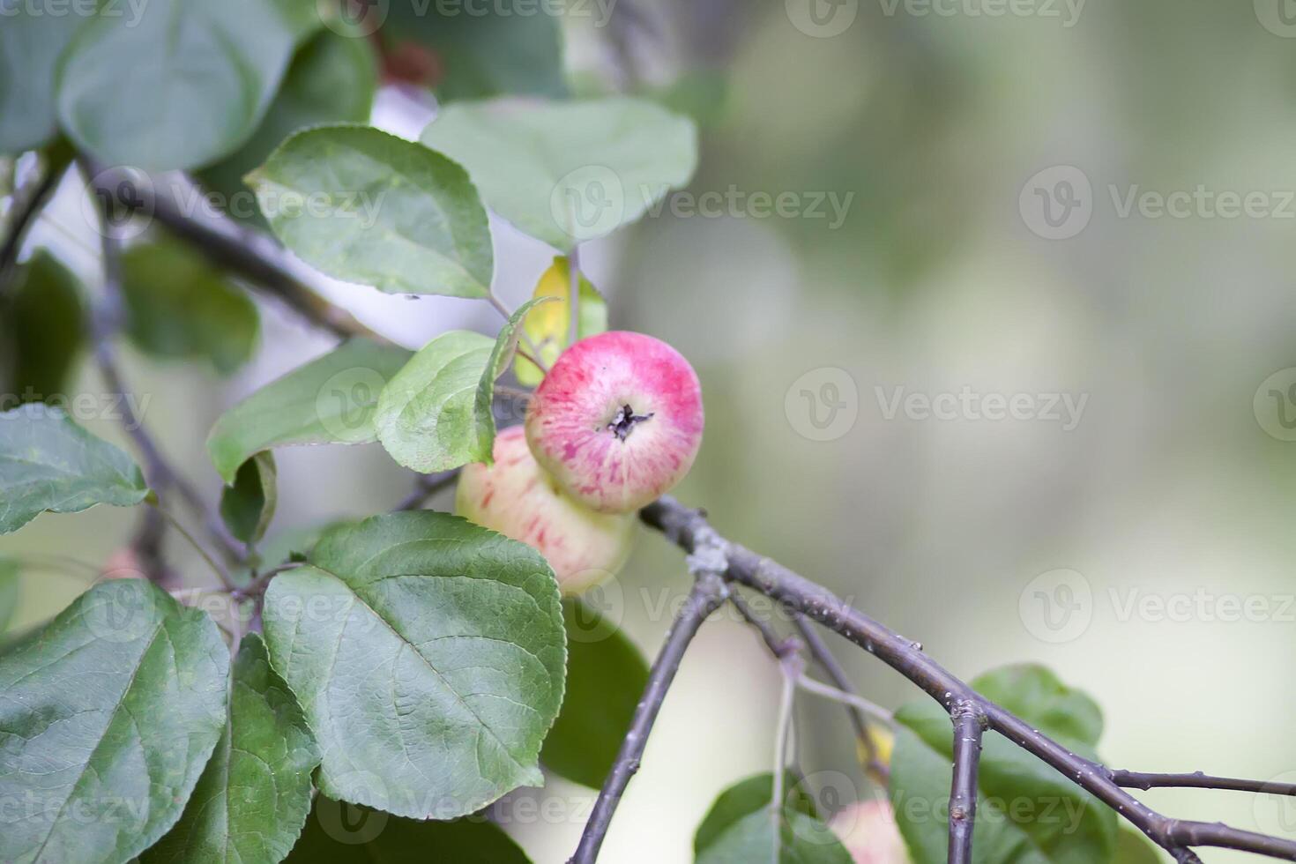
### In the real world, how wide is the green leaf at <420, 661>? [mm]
62 mm

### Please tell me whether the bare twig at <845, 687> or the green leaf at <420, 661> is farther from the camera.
the bare twig

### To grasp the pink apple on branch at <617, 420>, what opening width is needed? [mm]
40 mm

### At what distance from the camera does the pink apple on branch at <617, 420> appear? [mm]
254 mm

